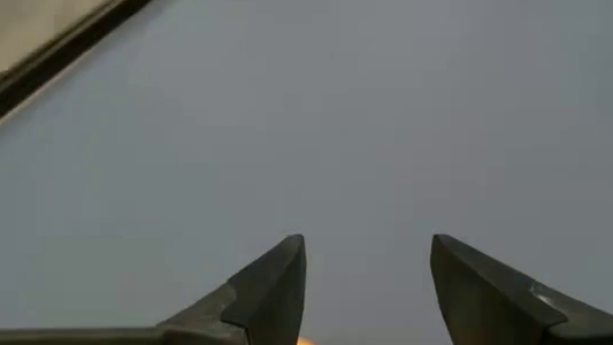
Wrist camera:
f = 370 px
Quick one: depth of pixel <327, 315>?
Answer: 8.2 in
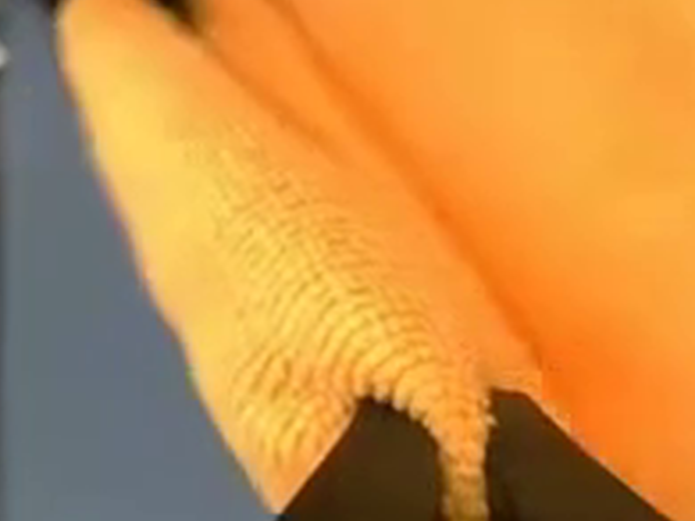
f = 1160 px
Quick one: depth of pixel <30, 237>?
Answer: 8.7 in
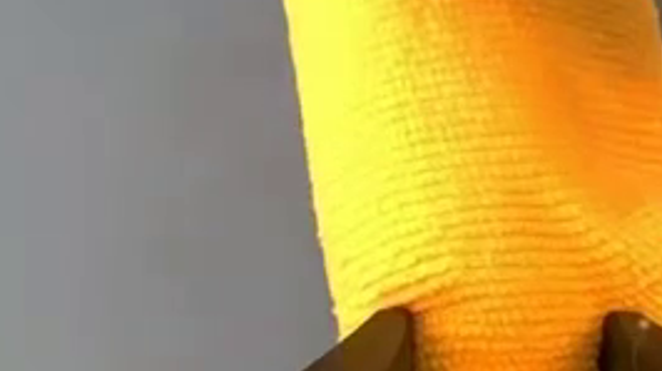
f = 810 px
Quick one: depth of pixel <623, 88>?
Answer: 4.7 in
